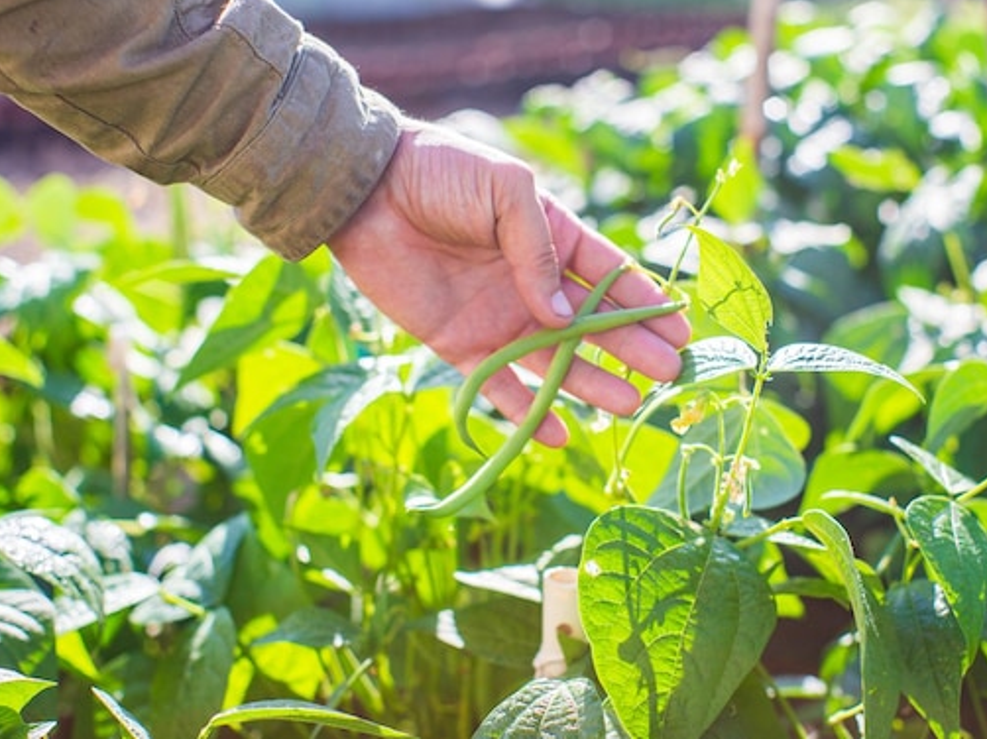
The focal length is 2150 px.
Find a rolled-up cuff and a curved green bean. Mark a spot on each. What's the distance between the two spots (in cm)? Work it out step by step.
Rolled-up cuff: pixel (309, 156), depth: about 99.8 cm
Curved green bean: pixel (539, 399), depth: about 95.6 cm
Gap across the image: about 15.5 cm
Depth gap = 99.8 - 95.6 = 4.2 cm
Straight-line distance = sqrt(gap across the image^2 + depth gap^2) = sqrt(15.5^2 + 4.2^2) = 16.1 cm
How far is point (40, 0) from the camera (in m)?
0.947
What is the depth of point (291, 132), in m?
0.992
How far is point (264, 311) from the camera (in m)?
1.152
